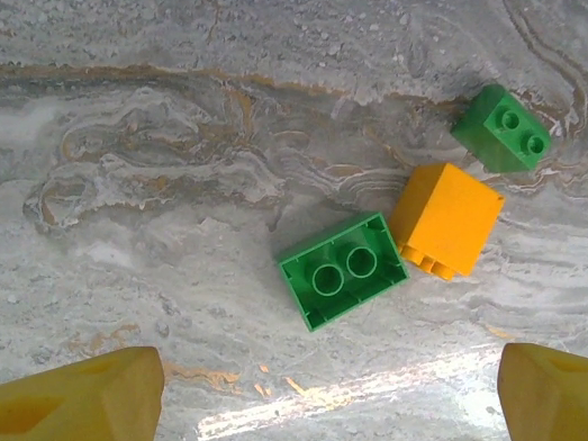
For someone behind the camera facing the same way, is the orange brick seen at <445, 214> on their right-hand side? yes
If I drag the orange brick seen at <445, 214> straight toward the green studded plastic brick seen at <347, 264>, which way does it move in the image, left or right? left
